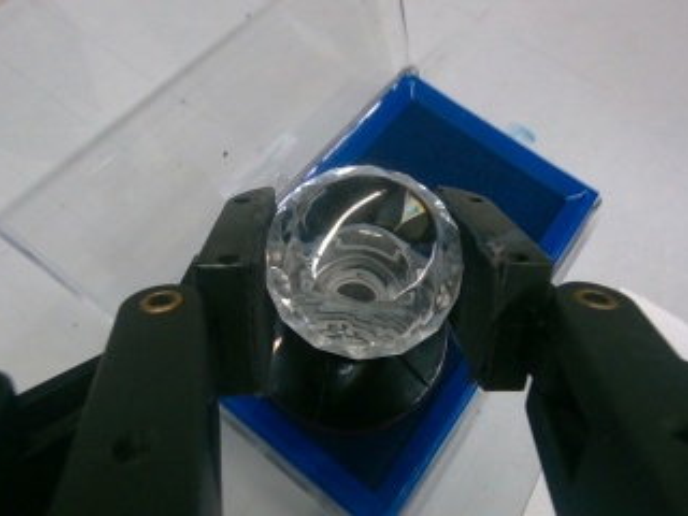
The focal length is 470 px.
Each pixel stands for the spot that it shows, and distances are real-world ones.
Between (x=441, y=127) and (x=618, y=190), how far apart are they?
0.077 metres

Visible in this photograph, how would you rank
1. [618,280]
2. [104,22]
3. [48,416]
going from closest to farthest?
1. [48,416]
2. [618,280]
3. [104,22]

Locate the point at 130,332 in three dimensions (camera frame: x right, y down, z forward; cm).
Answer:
(-3.2, 1.1, 6.9)

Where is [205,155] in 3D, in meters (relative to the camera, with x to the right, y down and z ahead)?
(-0.052, -0.038, 0.173)

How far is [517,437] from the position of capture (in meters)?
0.146

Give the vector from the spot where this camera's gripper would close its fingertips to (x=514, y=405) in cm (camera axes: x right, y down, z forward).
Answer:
(5.3, 5.1, 4.2)

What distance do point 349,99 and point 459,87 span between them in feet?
0.158

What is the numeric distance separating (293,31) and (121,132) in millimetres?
85

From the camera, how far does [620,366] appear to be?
63 mm

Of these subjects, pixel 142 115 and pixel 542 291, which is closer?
pixel 542 291

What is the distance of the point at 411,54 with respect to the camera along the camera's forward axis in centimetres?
20.4

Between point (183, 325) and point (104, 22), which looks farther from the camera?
point (104, 22)

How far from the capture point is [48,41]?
0.187 meters

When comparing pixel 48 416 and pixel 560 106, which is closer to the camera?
pixel 48 416

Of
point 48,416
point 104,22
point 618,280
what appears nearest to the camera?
point 48,416

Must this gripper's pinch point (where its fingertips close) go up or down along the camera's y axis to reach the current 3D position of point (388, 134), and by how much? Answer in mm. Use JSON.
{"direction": "up", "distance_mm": 40}

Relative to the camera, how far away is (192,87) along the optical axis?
18.5cm

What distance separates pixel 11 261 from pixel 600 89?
0.242m

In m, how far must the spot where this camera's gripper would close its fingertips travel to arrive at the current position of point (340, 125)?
0.091

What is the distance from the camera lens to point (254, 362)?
3.31 inches

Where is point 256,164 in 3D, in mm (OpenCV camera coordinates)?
(-33, -35, 174)

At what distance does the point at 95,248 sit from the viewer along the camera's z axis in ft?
0.509

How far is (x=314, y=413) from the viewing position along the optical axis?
0.105m

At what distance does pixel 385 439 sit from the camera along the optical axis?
127mm

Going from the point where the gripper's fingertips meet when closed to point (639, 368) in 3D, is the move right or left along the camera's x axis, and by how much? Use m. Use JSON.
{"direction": "right", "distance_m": 0.038}

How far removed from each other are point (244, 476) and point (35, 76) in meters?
0.170
